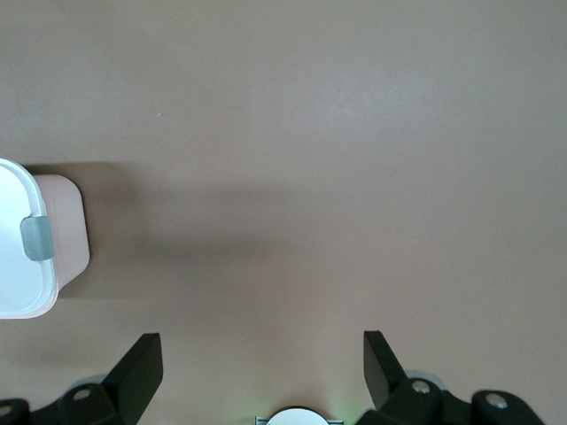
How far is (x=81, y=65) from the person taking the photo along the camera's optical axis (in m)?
0.59

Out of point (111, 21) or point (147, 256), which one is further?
point (147, 256)

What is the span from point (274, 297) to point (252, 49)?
448 millimetres

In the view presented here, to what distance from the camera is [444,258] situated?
2.065ft

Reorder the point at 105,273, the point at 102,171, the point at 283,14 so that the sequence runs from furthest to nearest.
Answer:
the point at 105,273, the point at 102,171, the point at 283,14

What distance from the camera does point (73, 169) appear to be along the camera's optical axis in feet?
2.07

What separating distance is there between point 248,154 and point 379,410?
21.56 inches

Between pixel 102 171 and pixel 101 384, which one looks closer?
pixel 101 384

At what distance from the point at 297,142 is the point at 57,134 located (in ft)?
1.44

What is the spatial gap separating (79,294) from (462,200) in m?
0.76

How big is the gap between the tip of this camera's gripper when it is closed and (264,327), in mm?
545

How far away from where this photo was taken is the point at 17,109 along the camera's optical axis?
613 millimetres

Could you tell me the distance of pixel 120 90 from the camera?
1.954 ft

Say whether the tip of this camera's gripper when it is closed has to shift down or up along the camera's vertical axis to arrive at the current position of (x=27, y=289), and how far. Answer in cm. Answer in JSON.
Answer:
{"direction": "down", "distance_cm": 5.4}

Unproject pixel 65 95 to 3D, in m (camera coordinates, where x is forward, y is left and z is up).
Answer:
(0.603, 0.391, 0.211)

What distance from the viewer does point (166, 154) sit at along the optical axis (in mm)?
616

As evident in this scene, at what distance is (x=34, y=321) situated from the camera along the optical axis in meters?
0.71

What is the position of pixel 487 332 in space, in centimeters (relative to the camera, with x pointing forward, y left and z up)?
(65.7, -39.1, -23.0)

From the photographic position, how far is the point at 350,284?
25.64 inches

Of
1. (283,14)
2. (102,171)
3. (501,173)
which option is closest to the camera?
(283,14)

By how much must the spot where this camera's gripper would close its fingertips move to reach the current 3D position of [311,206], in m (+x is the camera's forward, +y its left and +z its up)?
(0.458, -0.058, 0.073)

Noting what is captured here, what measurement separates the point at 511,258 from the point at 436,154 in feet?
0.80

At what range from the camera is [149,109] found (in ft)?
1.97

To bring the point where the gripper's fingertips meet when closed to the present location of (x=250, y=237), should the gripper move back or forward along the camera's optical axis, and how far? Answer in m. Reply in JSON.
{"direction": "forward", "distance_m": 0.478}

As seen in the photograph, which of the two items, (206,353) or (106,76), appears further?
(206,353)

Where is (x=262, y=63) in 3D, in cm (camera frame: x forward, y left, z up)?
(57.2, 3.8, 25.2)

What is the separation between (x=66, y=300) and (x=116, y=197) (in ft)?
0.83
